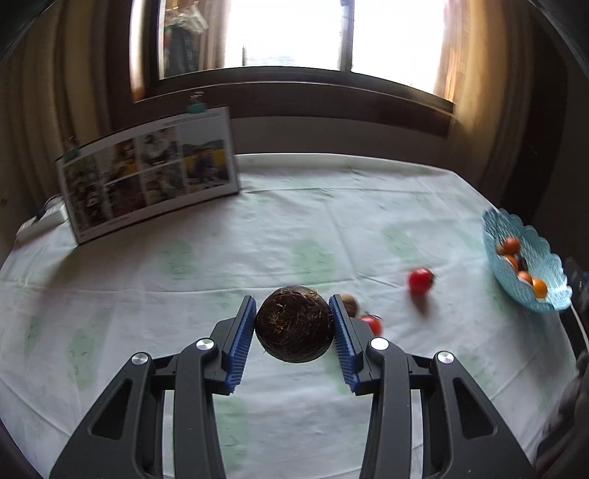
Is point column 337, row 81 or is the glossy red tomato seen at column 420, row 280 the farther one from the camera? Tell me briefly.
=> Looks like point column 337, row 81.
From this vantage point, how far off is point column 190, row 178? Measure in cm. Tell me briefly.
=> 30.5 centimeters, roughly.
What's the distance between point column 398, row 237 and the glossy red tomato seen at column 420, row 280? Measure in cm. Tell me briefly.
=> approx 9.5 centimeters
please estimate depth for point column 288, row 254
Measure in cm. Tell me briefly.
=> I'd estimate 25.3 centimeters.
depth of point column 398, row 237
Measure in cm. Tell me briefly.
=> Depth: 28.4 centimeters.
